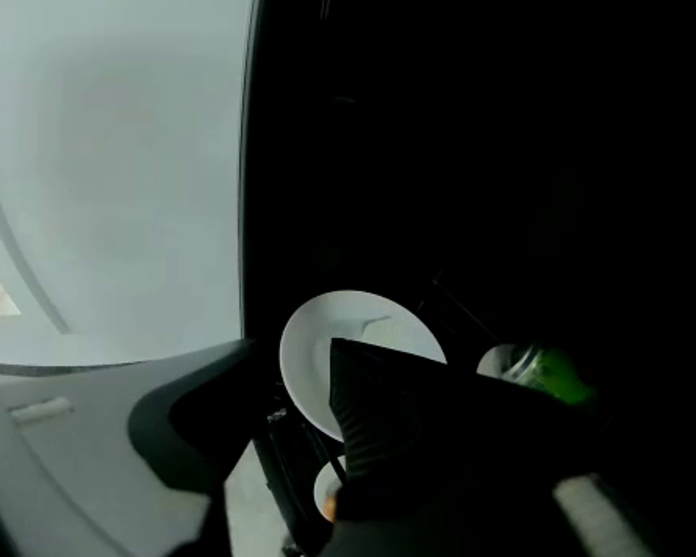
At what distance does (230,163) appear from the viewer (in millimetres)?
372

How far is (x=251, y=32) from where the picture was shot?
84 millimetres

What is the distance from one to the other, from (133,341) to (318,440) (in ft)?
1.978

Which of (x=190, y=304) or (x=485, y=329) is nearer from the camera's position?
(x=485, y=329)

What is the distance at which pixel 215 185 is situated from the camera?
0.385m

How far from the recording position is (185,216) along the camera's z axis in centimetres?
39.6

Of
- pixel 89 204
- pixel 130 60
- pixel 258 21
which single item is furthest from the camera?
pixel 89 204

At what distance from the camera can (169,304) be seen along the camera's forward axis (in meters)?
0.523

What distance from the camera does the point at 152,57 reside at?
7.10 inches

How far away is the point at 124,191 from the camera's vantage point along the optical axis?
296 mm

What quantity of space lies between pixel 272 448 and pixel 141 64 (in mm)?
879

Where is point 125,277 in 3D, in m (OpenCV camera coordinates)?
(-0.509, 0.023, 0.411)

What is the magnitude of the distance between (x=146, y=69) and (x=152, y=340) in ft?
2.335

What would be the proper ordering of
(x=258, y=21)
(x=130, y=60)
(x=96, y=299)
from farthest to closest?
1. (x=96, y=299)
2. (x=130, y=60)
3. (x=258, y=21)

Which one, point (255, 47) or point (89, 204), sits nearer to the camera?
point (255, 47)

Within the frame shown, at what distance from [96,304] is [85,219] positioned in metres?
0.257

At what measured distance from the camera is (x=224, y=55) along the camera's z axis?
237mm

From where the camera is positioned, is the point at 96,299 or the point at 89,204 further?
the point at 96,299

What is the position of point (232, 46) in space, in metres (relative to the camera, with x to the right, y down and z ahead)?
(-0.172, -0.364, 0.232)

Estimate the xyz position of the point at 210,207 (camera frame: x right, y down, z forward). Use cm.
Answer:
(-27.8, -13.8, 41.1)

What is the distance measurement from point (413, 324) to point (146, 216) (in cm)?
49.7

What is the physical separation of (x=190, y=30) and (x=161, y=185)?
279 millimetres

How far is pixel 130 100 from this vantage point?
0.678ft
